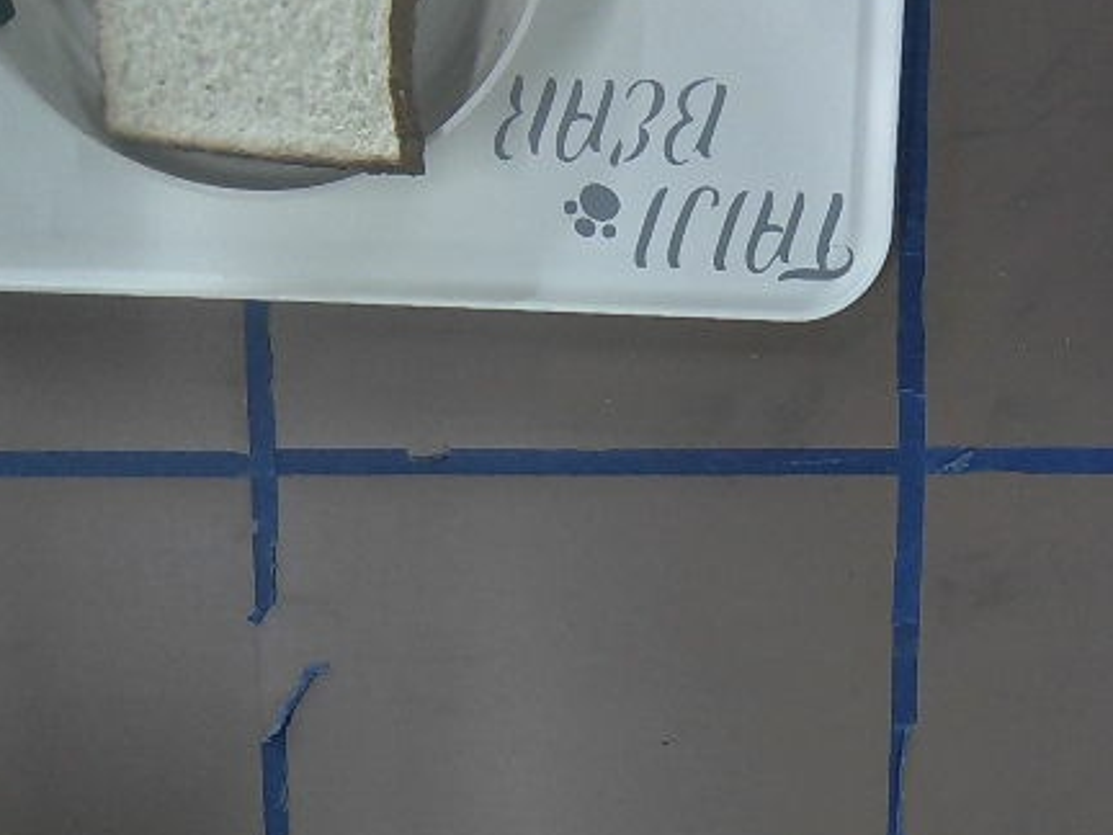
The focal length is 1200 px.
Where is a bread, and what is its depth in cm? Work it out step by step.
Pixel: (261, 39)
Edges: (101, 48), (410, 48)
Size in pixels = 410 - 101 = 309 px
Actual size ≈ 10.3 cm
Depth = focal length × actual size / size in pixels = 1200 × 10.3 / 309 = 40.0 cm
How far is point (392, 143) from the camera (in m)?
0.387
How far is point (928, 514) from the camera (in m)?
0.453
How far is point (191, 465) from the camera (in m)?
0.448
